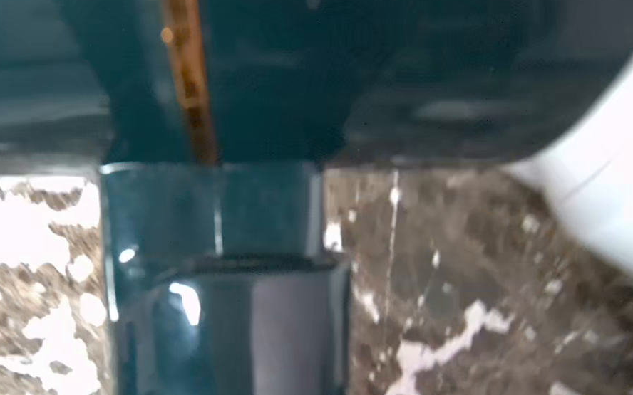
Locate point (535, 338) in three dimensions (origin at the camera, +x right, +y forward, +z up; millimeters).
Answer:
(75, 180, -48)

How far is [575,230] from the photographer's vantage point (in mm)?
160

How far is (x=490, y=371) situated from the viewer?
17.7cm

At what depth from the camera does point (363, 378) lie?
6.85 inches

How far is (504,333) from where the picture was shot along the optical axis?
18.0cm

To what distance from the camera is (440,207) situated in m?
0.192

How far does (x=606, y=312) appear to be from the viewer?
0.184m

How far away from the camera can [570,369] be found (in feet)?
0.584

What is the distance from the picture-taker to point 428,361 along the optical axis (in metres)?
0.176

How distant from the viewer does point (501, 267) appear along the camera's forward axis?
0.613 feet
